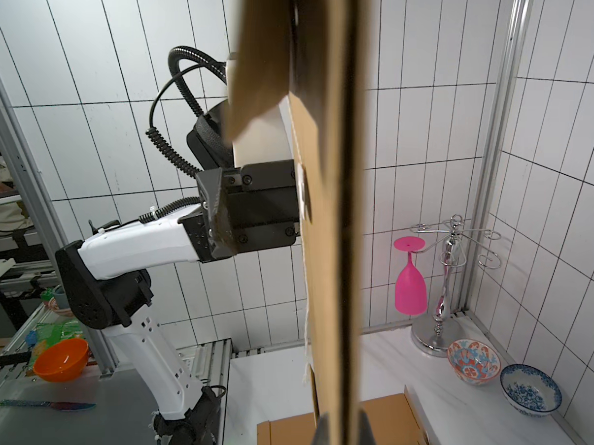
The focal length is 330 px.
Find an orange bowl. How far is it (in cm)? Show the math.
Position in the image: (60, 363)
Opposite edges: (54, 345), (73, 379)
Size in the image = √((73 − 54)² + (379 − 345)²) = 39 px
Actual size ≈ 10.1 cm
Distance from the camera = focal length × actual size / size in the image = 330 × 10.1 / 39 = 85.5 cm
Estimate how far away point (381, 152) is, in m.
0.796
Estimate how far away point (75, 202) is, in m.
0.685
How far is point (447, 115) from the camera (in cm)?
79.6
